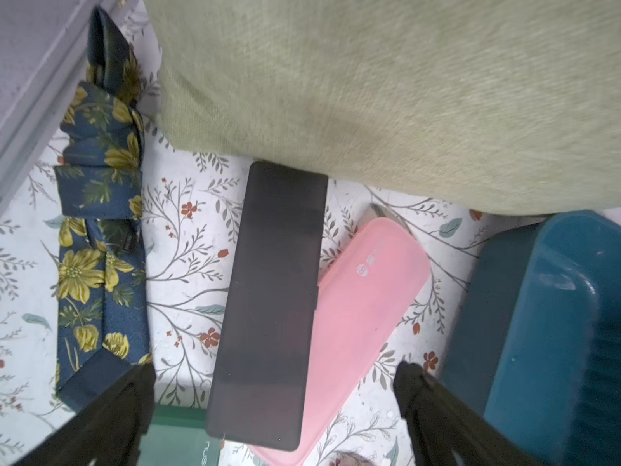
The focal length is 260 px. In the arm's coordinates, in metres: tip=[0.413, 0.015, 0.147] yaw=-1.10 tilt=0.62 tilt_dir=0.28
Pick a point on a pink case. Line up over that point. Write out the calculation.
Pink case: pixel (364, 307)
Where the gripper would land: (264, 323)
Error right in the picture ≈ 0.089 m
Error up in the picture ≈ 0.007 m
Picture right, in the arm's axes = (cos(yaw), sin(yaw)) = (cos(-1.10), sin(-1.10)) = (0.454, -0.891)
Picture up, in the arm's axes = (-sin(yaw), cos(yaw)) = (0.891, 0.454)
Move = error right · picture right + error up · picture up = 0.089 · (0.454, -0.891) + 0.007 · (0.891, 0.454) = (0.047, -0.076) m
New position = tip + move = (0.413, 0.015) + (0.047, -0.076) = (0.460, -0.061) m
Length of the move = √(0.047² + (-0.076)²) = 0.089 m
Lined up before the move (within 0.02 m)? 0.089 ≥ 0.02, so no
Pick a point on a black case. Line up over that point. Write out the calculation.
Black case: pixel (271, 302)
Where the gripper would land: (264, 323)
Error right in the picture ≈ 0.005 m
Error up in the picture ≈ 0.014 m
Picture right, in the arm's axes = (cos(yaw), sin(yaw)) = (cos(-1.10), sin(-1.10)) = (0.454, -0.891)
Picture up, in the arm's axes = (-sin(yaw), cos(yaw)) = (0.891, 0.454)
Move = error right · picture right + error up · picture up = 0.005 · (0.454, -0.891) + 0.014 · (0.891, 0.454) = (0.015, 0.002) m
New position = tip + move = (0.413, 0.015) + (0.015, 0.002) = (0.428, 0.017) m
Length of the move = √(0.015² + 0.002²) = 0.015 m
Lined up before the move (within 0.02 m)? 0.015 < 0.02, so yes
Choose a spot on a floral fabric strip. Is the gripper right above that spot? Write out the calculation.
Floral fabric strip: pixel (101, 242)
Where the gripper would land: (264, 323)
Error right in the picture ≈ -0.121 m
Error up in the picture ≈ 0.056 m
Picture right, in the arm's axes = (cos(yaw), sin(yaw)) = (cos(-1.10), sin(-1.10)) = (0.454, -0.891)
Picture up, in the arm's axes = (-sin(yaw), cos(yaw)) = (0.891, 0.454)
Move = error right · picture right + error up · picture up = -0.121 · (0.454, -0.891) + 0.056 · (0.891, 0.454) = (-0.005, 0.133) m
New position = tip + move = (0.413, 0.015) + (-0.005, 0.133) = (0.408, 0.148) m
Length of the move = √((-0.005)² + 0.133²) = 0.133 m
Lined up (within 0.02 m)? 0.133 ≥ 0.02, so no
